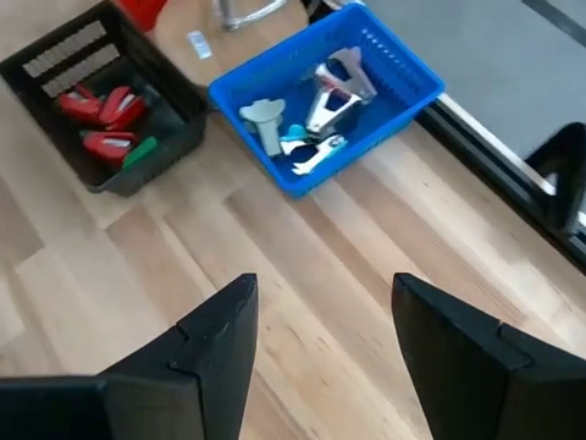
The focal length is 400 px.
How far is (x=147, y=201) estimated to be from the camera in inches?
13.35

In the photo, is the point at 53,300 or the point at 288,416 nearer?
the point at 288,416

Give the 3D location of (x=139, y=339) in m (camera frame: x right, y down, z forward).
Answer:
(-0.117, 0.091, 0.302)

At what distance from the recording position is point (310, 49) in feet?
1.12

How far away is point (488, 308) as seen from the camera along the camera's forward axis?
1.001ft

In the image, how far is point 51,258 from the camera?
32.3 centimetres

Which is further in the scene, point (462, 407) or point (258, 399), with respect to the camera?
point (258, 399)

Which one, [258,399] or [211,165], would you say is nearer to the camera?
[258,399]

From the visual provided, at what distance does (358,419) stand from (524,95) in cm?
143.0

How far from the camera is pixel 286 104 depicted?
1.179 ft

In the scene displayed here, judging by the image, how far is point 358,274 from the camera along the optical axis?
316 millimetres

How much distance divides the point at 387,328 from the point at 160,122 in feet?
0.87

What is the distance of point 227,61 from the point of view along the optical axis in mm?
346

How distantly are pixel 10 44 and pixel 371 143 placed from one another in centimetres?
38.0

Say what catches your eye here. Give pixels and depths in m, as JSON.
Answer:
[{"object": "blue basket", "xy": [385, 92], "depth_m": 0.358}]

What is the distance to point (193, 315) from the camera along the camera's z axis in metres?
0.08

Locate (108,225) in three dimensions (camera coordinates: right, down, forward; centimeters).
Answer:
(-15.6, 0.5, 33.2)

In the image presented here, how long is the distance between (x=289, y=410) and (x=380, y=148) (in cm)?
22.7
